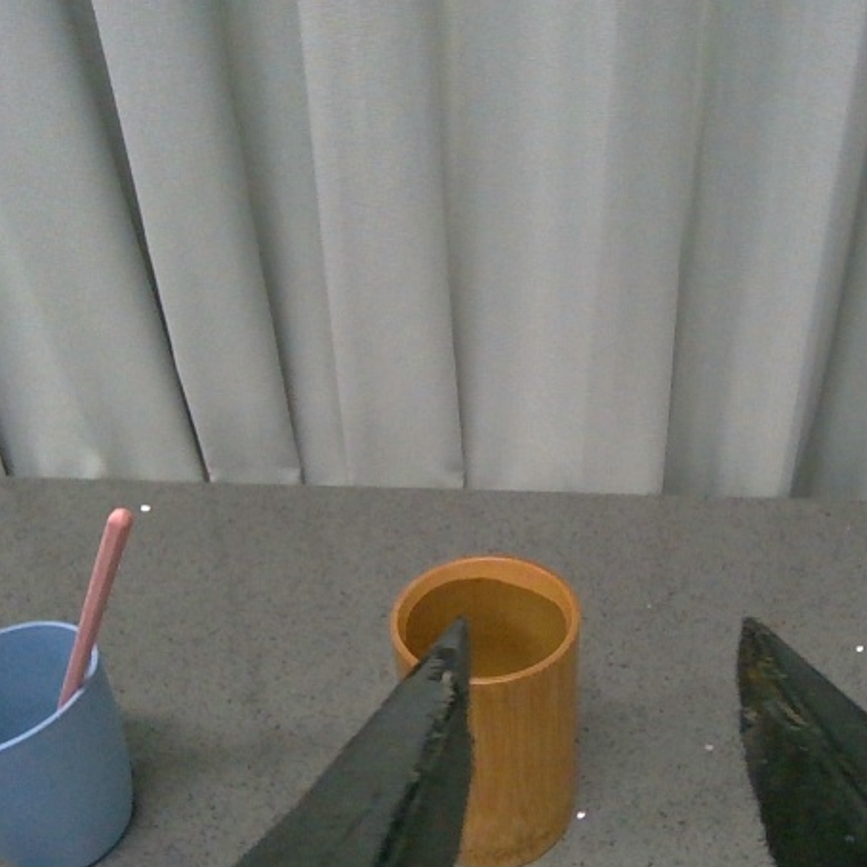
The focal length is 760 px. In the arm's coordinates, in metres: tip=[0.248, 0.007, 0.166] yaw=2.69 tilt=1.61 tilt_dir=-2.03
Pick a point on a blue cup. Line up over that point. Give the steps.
Blue cup: at (37, 776)
Where the gripper would land: below the image
Offset right in the image ≈ -0.215 m
Offset up in the image ≈ 0.137 m
Image right, in the arm's axes = (cos(yaw), sin(yaw)) = (cos(2.69), sin(2.69)) = (-0.900, 0.436)
Image up, in the arm's axes = (-sin(yaw), cos(yaw)) = (-0.436, -0.900)
Move = offset right × image right + offset up × image up = -0.215 × (-0.900, 0.436) + 0.137 × (-0.436, -0.900) = (0.134, -0.217) m
Goal = tip + move = (0.248, 0.007) + (0.134, -0.217) = (0.382, -0.210) m
Distance to move = √(0.134² + (-0.217)²) = 0.255 m
Lined up to begin with (within 0.02 m)? 0.255 ≥ 0.02, so no
